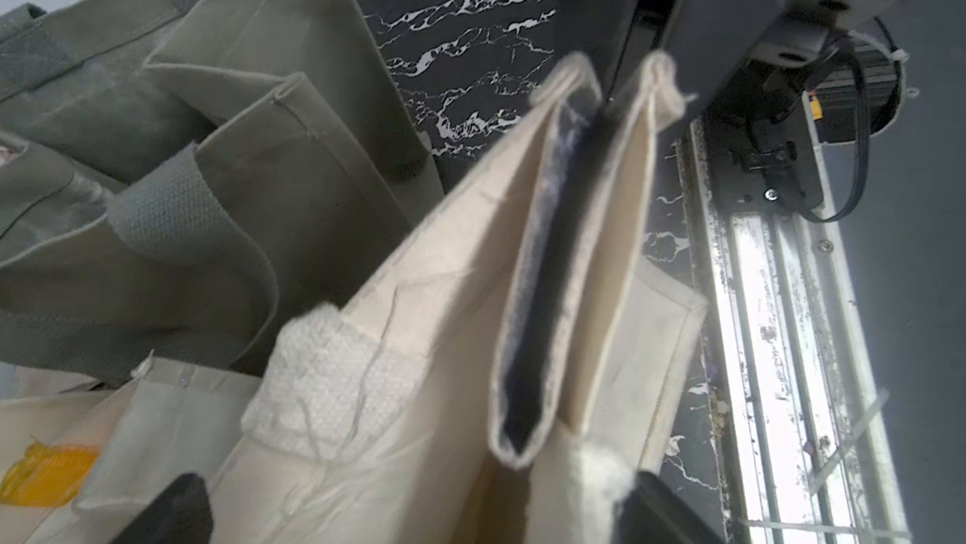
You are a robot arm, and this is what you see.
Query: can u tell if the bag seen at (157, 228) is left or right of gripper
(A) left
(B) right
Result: (A) left
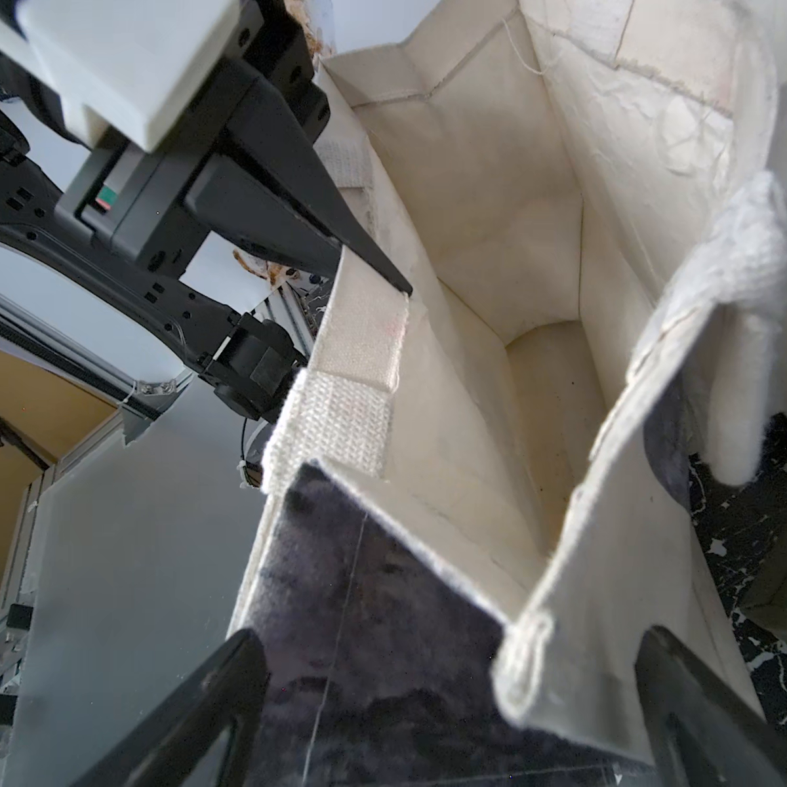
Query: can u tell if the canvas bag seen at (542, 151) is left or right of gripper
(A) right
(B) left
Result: (A) right
